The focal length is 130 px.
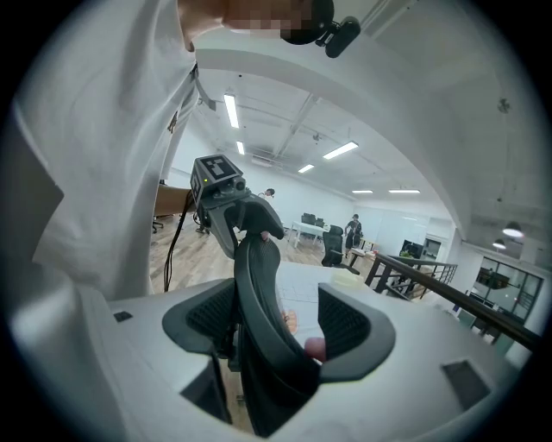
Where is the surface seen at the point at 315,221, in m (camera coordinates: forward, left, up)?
(5.518, -1.675, -0.107)

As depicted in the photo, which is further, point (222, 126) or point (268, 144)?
point (268, 144)

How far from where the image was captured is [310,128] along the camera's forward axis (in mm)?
3051

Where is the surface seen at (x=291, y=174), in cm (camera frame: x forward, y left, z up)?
(533.1, -61.6, 185.9)

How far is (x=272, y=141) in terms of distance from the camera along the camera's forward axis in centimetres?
427.6

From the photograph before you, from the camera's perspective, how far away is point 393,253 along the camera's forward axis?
393.0cm

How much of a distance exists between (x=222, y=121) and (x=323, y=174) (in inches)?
172.53

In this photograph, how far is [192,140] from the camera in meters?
3.32

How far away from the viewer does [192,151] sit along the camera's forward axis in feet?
11.64

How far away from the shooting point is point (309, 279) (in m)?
0.86

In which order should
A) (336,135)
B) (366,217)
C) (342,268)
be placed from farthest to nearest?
(366,217)
(336,135)
(342,268)

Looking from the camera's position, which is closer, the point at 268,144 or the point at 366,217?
the point at 268,144

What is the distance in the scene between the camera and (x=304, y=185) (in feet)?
17.67

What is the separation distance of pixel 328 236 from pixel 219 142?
5.24 m

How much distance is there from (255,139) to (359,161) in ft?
12.44

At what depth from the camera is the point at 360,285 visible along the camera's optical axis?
2.448ft

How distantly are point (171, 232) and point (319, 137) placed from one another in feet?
12.61

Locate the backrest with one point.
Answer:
[259, 285]
